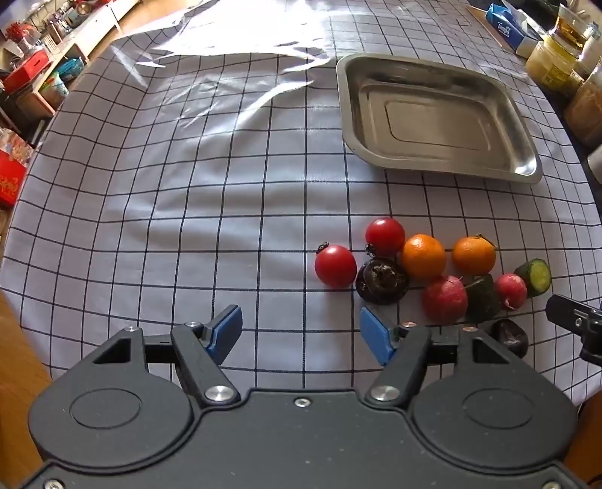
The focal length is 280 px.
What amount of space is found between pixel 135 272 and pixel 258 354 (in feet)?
0.501

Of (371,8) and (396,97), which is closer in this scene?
(396,97)

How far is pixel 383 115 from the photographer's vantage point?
300 millimetres

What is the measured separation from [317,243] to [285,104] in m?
0.180

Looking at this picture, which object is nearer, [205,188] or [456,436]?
[456,436]

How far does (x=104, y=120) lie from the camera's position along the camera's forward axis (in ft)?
0.943

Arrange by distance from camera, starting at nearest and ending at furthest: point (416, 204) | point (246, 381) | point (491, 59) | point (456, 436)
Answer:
point (456, 436) < point (246, 381) < point (416, 204) < point (491, 59)

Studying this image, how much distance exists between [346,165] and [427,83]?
0.612ft

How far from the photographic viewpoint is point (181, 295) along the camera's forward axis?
24.4 centimetres

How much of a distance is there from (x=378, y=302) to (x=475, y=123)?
27.7 centimetres

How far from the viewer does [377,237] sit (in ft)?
0.751

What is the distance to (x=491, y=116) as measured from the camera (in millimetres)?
300

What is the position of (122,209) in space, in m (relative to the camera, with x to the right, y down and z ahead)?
(-0.211, -0.042, 0.275)

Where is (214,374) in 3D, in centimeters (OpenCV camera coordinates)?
(-2.4, 3.5, 6.7)

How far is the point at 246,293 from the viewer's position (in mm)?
243

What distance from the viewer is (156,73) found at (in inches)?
13.45

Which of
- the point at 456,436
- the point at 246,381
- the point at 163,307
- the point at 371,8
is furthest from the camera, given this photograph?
the point at 371,8

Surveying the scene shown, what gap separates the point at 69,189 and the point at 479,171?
1.536ft

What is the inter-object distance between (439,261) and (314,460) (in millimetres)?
206

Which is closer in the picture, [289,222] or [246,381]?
[246,381]

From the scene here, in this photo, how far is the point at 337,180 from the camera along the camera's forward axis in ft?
0.898

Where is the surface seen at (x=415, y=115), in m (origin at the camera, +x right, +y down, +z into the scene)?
(0.138, -0.160, 0.300)

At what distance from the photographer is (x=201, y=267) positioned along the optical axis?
0.827ft
